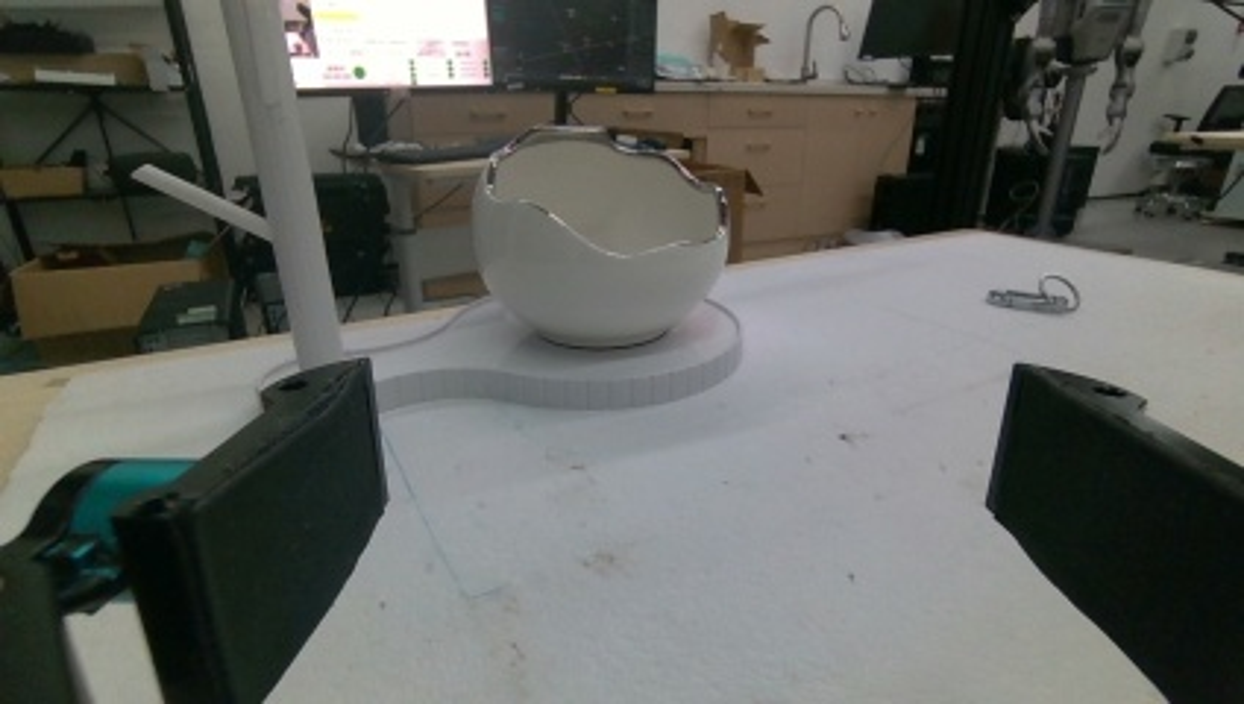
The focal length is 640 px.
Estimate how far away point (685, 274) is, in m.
0.306
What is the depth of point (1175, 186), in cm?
422.7
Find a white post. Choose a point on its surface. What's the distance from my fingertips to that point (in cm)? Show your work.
Where the fingertips would meet: pixel (676, 394), depth ≈ 11.4 cm
White post: pixel (283, 189), depth ≈ 25.9 cm
Ahead = object depth − fingertip depth = 25.9 − 11.4 = 14.5 cm
Right of the fingertips ≈ -14.8 cm
Down from the fingertips ≈ -7.4 cm
Total distance = √(ahead² + right² + down²) = √(14.5² + (-14.8)² + (-7.4)²) = 22.0 cm
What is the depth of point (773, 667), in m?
0.163
